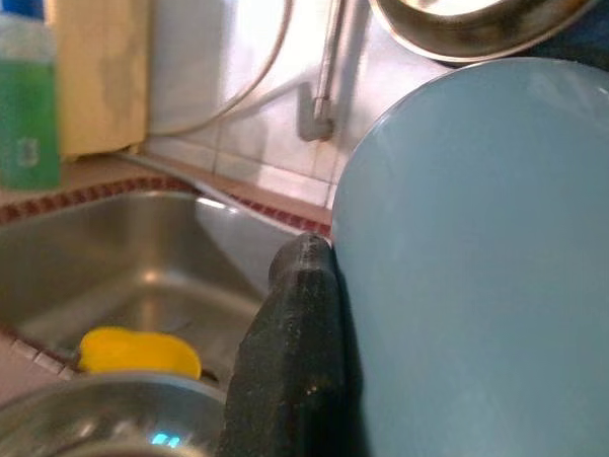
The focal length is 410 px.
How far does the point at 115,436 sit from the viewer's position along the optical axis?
18.8 centimetres

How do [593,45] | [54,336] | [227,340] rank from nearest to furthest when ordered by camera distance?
[593,45]
[54,336]
[227,340]

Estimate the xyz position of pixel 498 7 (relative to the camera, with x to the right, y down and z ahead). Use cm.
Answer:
(18.1, -20.6, 38.5)

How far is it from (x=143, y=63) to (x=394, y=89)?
360 millimetres

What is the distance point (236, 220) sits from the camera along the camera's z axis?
542mm

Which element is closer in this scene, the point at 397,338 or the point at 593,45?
the point at 397,338

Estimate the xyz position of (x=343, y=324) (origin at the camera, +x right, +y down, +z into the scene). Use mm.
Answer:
(6, 16, 69)

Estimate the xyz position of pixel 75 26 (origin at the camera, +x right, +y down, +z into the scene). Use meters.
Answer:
(-0.264, -0.232, 0.469)

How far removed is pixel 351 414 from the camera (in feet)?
0.201

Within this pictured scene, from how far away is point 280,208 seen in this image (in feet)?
1.825

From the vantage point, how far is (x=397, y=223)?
0.226 feet

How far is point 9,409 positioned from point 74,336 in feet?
1.090

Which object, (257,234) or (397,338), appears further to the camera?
(257,234)

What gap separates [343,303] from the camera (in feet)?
0.235

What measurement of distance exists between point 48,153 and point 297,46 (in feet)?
1.075

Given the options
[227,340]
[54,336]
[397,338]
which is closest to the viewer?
[397,338]

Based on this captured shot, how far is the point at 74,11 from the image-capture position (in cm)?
46.3

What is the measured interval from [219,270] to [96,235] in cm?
16.2

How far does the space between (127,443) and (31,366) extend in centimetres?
8.0

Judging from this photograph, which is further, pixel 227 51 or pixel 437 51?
pixel 227 51

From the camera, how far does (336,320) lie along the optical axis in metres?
0.067

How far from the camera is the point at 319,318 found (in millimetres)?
65

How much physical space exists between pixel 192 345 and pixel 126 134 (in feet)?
1.042
